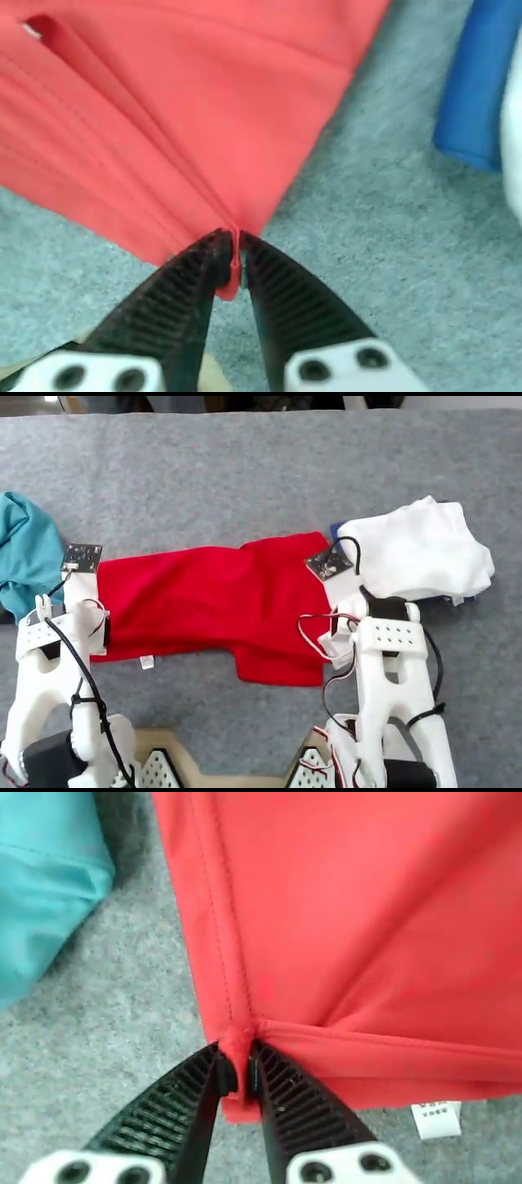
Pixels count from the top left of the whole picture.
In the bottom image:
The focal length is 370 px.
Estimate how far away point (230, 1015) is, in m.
0.128
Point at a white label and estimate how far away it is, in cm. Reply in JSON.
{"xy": [436, 1114], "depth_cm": 13.2}
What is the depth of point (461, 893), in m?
0.118
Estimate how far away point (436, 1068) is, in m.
0.123
